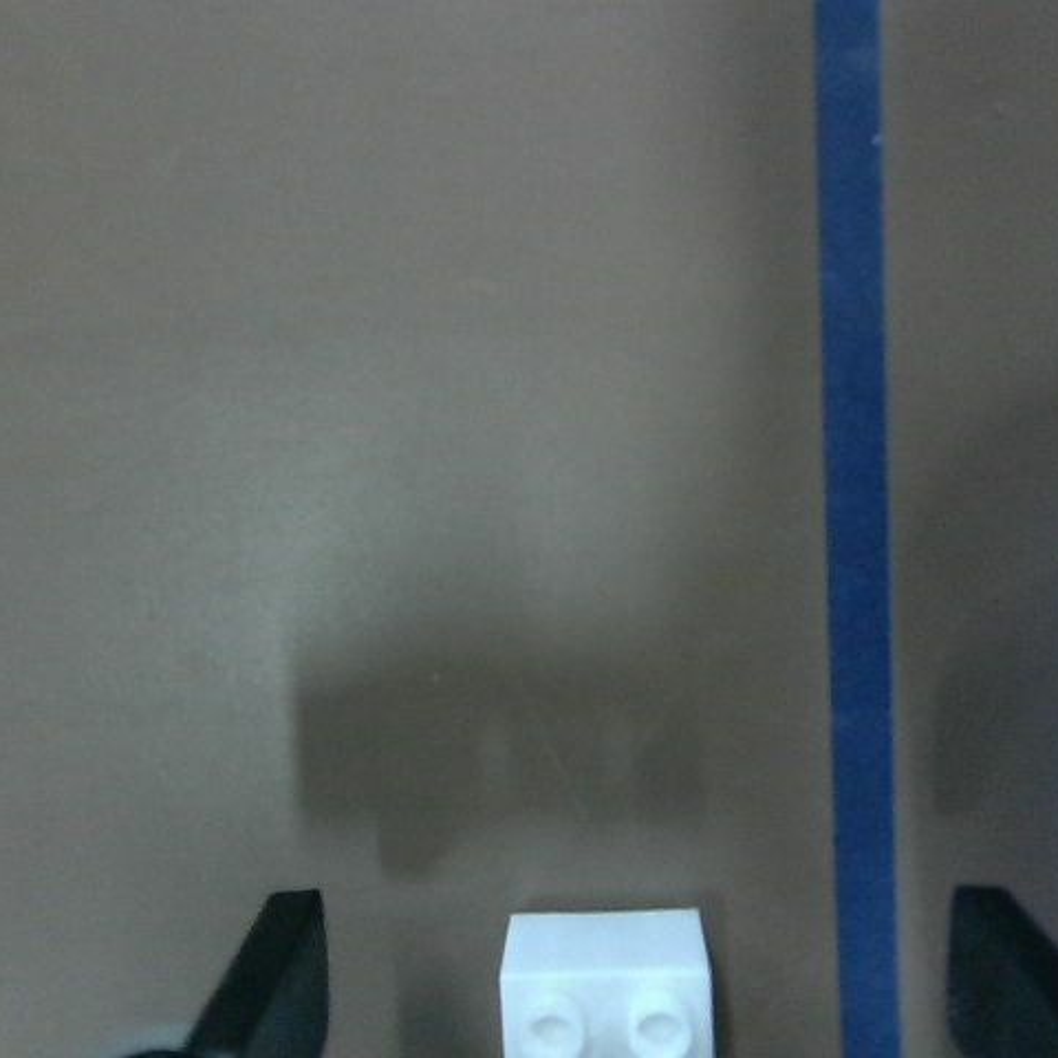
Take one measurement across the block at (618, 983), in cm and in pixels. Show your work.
True size ≈ 3.2 cm
Edges: (499, 983), (713, 983)
Size in pixels = 713 - 499 = 214 px
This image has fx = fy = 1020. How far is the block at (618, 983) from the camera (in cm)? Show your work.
Distance from the camera = focal length · true size / size in pixels = 1020 · 3.2 / 214 = 15.3 cm
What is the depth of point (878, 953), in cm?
16.8
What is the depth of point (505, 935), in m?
0.17
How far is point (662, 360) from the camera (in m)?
0.16
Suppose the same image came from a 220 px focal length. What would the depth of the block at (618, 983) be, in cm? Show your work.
Distance from the camera = focal length · true size / size in pixels = 220 · 3.2 / 214 = 3.3 cm
